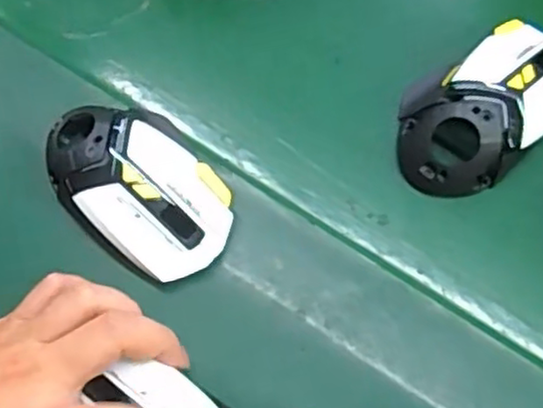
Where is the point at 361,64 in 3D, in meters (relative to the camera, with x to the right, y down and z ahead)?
(0.055, -0.086, 0.441)

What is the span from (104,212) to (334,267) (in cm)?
12.9

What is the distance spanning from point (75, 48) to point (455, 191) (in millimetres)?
247

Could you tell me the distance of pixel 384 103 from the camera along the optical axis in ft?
1.407

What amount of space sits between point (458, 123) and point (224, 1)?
16.7 centimetres

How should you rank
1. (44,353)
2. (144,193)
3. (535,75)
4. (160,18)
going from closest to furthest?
(44,353) → (144,193) → (535,75) → (160,18)

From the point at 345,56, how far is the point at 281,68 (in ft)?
0.134

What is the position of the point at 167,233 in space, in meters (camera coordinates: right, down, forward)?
(-0.055, 0.016, 0.363)

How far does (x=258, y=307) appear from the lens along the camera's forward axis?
0.379m

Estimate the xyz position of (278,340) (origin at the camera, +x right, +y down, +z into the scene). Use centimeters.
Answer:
(0.4, 7.4, 37.5)

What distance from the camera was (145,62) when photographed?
17.16 inches

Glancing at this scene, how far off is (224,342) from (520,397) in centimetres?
16.2

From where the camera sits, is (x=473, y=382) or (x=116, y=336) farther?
(x=473, y=382)

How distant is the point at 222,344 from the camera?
0.376 m

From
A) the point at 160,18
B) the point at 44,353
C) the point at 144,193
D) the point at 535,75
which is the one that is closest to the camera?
the point at 44,353

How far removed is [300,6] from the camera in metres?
0.450

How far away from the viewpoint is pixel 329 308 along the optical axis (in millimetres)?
383

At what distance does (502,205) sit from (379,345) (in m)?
0.111

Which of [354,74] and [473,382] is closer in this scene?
[473,382]

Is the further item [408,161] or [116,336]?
[408,161]

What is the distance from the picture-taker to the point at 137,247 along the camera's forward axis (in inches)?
14.24

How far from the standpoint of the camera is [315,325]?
37.7 centimetres

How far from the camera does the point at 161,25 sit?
44.2cm
